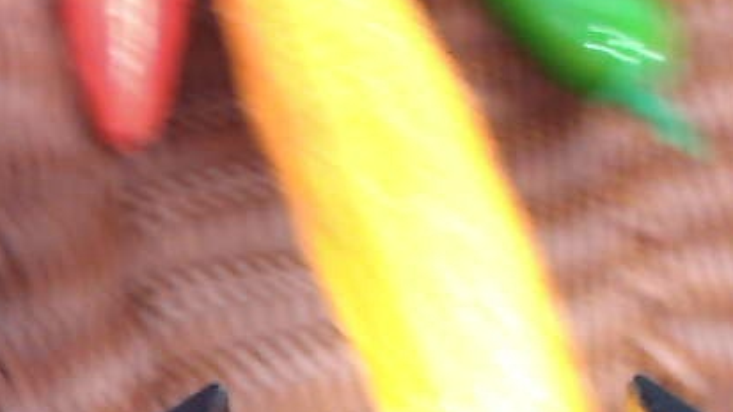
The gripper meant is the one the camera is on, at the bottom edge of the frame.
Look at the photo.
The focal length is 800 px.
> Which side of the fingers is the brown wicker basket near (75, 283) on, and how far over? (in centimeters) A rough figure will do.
left: 8
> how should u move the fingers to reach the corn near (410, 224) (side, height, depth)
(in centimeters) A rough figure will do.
left: 1, up: 1, forward: 5
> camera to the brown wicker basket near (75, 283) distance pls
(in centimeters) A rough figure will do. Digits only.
18
